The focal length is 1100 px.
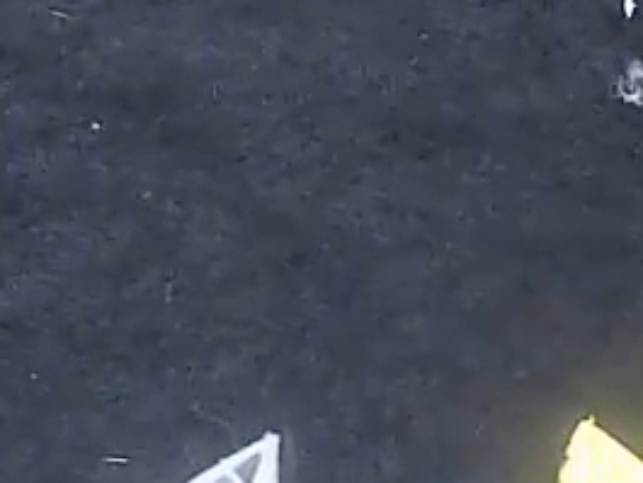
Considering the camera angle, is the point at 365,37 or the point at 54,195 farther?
the point at 365,37

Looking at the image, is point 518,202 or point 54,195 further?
point 518,202

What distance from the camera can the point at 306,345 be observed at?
0.566 feet

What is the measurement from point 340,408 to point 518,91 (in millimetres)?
67

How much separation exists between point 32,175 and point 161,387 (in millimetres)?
37

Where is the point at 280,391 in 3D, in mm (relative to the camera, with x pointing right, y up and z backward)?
(-6, -23, -169)

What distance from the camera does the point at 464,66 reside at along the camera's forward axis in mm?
194

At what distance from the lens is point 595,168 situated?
0.196 m

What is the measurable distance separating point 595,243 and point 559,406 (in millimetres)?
30

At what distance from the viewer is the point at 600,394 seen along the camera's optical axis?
0.601ft

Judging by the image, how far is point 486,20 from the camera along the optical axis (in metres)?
0.198

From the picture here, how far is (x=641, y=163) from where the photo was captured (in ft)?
0.652

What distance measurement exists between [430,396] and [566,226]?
4.1 centimetres

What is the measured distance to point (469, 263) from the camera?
184 millimetres

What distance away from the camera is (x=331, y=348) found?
17.4 centimetres

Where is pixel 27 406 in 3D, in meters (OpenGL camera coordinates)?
(-0.041, -0.023, -0.159)

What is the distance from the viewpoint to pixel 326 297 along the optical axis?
176 mm

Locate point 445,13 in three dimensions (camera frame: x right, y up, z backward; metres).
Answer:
(0.022, 0.040, -0.196)

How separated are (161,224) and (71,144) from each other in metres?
0.018

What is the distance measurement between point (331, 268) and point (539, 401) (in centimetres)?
4.1
